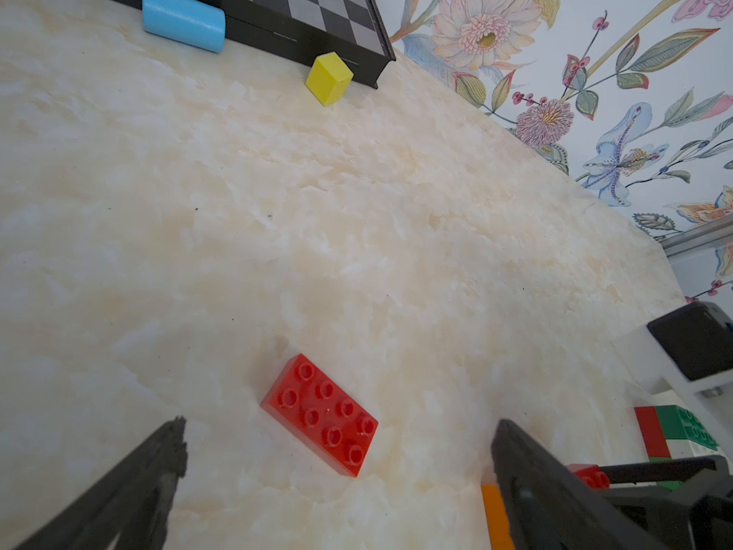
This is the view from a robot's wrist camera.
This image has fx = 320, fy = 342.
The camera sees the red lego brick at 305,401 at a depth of 0.18 m.
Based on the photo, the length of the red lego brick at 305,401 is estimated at 0.06 m.
